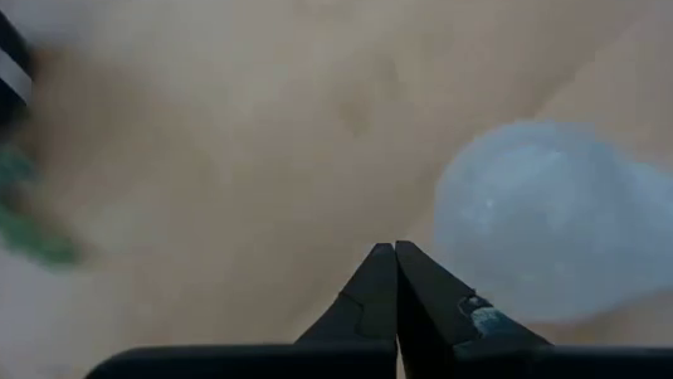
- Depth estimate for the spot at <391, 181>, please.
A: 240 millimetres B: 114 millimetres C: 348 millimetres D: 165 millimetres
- D
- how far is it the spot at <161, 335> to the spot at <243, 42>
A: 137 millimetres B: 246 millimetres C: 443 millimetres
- A
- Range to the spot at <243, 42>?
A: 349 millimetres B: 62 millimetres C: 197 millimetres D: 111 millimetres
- C
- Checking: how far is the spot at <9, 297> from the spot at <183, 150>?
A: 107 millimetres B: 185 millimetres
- A
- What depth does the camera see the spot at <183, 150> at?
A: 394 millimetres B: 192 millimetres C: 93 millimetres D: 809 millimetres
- B
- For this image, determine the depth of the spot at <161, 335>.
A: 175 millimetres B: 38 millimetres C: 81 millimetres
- A
